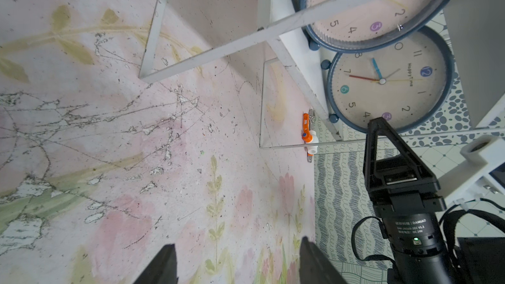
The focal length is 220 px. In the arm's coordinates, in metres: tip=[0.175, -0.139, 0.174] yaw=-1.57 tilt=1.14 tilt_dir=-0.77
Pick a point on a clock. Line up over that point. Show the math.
Clock: pixel (368, 28)
Where the gripper would land: (78, 225)
Offset right in the picture: about 0.141 m
Offset up in the picture: about 0.175 m
Picture right, in the arm's axes = (cos(yaw), sin(yaw)) = (cos(-1.57), sin(-1.57)) = (0.001, -1.000)
Picture up, in the arm's axes = (-sin(yaw), cos(yaw)) = (1.000, 0.001)
Move = offset right * picture right + offset up * picture up = 0.141 * (0.001, -1.000) + 0.175 * (1.000, 0.001) = (0.175, -0.141) m
Goal = tip + move = (0.175, -0.139) + (0.175, -0.141) = (0.350, -0.280) m
Length of the move = sqrt(0.175^2 + (-0.141)^2) = 0.225 m
Lined up already (within 0.02 m)? 0.225 >= 0.02, so no
